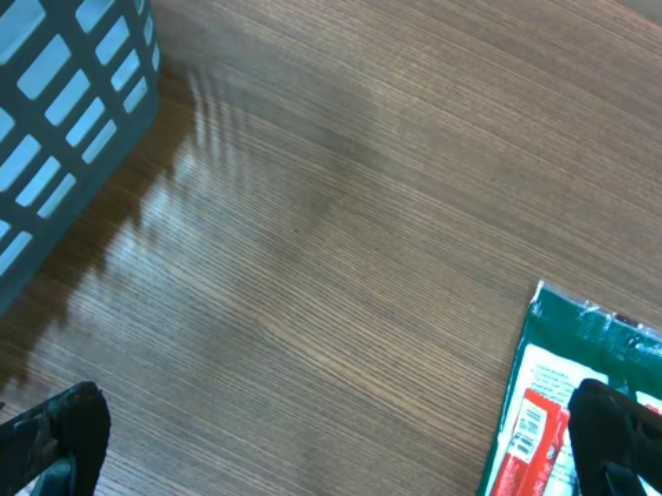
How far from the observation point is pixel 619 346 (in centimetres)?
29.1

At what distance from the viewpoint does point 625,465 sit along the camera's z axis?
74 mm

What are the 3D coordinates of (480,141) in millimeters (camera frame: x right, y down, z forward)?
(109, -78, 325)

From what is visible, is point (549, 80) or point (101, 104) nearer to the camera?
point (101, 104)

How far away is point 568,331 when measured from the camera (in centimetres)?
29.1

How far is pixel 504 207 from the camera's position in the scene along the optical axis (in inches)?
12.28

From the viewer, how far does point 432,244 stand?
301 mm

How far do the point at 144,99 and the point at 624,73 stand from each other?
1.181 feet

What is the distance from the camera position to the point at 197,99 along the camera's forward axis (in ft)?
1.034

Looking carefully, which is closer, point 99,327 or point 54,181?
point 54,181

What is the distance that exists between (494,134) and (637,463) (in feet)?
0.955

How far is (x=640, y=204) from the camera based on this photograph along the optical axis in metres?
0.321

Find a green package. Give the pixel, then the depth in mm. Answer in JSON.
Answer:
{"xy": [630, 357], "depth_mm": 289}

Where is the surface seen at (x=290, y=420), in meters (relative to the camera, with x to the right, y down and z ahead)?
(-0.024, 0.102, 0.265)

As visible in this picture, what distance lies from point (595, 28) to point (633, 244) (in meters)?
0.185

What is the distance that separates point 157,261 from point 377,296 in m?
0.140

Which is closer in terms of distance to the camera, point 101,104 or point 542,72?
point 101,104

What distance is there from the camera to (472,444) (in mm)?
269
